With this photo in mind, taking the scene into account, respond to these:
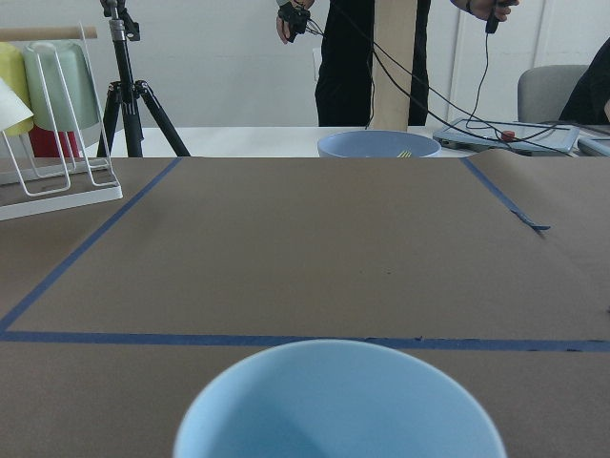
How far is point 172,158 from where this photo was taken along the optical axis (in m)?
0.630

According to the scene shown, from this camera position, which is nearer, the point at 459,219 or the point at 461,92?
the point at 459,219

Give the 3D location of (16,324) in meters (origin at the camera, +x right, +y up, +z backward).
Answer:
(-0.189, -0.061, -0.289)

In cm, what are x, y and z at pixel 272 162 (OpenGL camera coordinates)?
(-4.6, 9.4, -60.5)

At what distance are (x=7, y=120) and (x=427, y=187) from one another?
0.430 m

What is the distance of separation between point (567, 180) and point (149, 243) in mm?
474

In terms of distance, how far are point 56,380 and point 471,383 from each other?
0.226 metres

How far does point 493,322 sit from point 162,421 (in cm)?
20.5

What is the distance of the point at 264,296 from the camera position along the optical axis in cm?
31.5

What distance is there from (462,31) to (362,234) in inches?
87.28

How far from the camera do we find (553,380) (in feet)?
0.783

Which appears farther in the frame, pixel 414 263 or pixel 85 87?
pixel 85 87

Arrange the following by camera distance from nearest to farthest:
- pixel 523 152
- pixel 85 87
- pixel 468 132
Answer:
pixel 85 87, pixel 523 152, pixel 468 132

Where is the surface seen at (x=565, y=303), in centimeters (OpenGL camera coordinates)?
(17.7, -4.9, -30.2)

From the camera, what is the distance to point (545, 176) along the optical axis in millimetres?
536

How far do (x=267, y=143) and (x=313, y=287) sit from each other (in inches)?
32.65

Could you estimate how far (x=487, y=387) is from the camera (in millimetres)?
235

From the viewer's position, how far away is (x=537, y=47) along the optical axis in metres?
2.255

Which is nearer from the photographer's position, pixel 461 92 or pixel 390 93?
pixel 390 93

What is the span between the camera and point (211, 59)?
2.290 meters

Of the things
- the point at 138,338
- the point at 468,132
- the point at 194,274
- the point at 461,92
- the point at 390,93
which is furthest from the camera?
the point at 461,92

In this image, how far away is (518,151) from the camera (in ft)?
3.115

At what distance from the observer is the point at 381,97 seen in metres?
1.139
